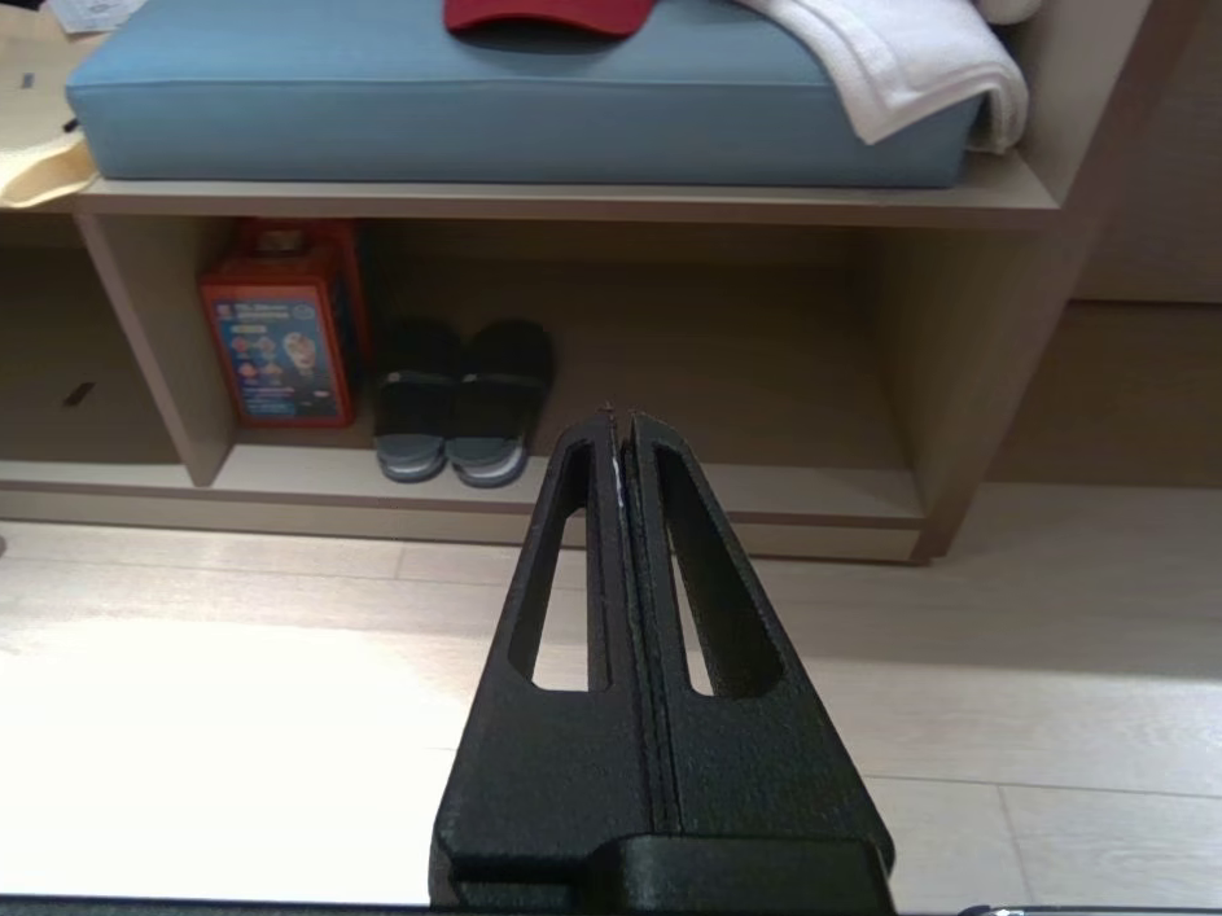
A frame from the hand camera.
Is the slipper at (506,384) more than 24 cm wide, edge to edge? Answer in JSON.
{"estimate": false}

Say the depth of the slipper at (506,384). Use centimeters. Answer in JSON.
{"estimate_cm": 101.1}

